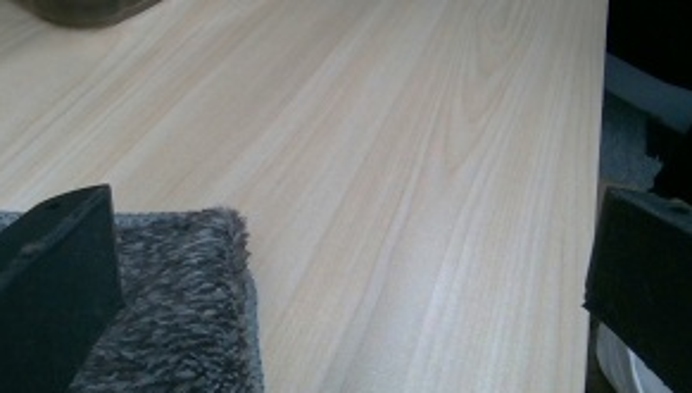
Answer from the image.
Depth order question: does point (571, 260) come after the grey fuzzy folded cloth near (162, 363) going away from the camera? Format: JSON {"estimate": true}
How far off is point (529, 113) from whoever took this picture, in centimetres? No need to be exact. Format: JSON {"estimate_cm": 28}
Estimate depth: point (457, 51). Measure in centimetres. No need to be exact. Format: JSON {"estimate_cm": 30}
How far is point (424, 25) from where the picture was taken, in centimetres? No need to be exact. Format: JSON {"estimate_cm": 30}
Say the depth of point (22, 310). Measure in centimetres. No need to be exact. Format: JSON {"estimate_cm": 6}
